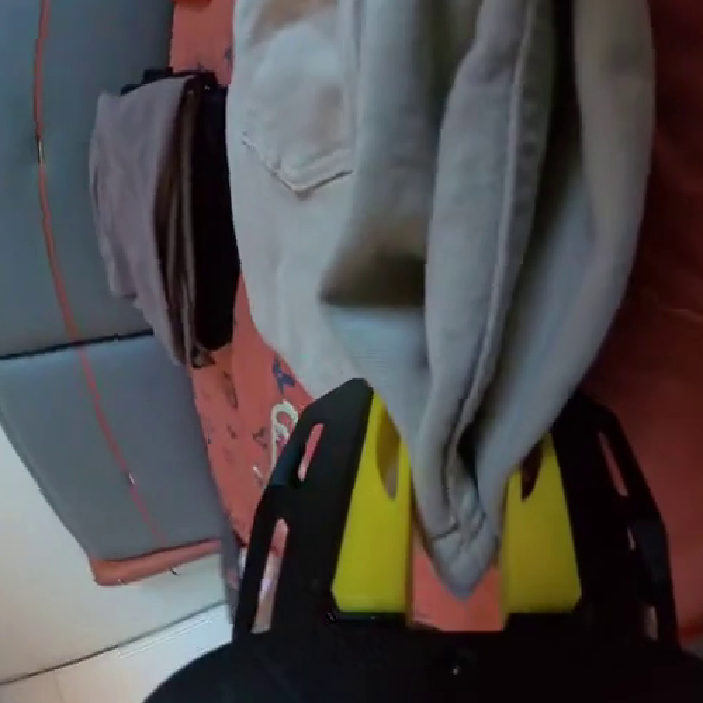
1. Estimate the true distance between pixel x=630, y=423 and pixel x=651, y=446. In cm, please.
1.1 cm
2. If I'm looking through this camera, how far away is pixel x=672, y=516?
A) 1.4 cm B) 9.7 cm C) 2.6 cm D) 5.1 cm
B)
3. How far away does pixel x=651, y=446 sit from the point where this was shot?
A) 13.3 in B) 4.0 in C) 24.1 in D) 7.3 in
B)
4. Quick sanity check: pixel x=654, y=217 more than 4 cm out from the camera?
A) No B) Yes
B)
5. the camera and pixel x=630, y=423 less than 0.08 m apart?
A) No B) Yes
A)
